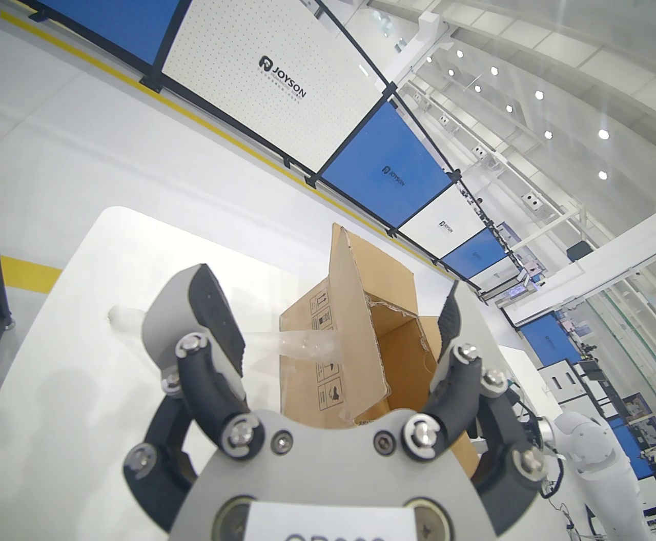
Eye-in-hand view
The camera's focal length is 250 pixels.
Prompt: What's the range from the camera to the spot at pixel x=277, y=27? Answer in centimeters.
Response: It's about 155.7 centimeters away.

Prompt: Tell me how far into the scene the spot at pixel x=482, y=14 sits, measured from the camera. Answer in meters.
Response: It's roughly 4.512 meters from the lens.

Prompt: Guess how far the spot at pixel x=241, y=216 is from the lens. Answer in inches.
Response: Roughly 61.2 inches.

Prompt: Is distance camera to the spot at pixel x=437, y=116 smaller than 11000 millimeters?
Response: yep

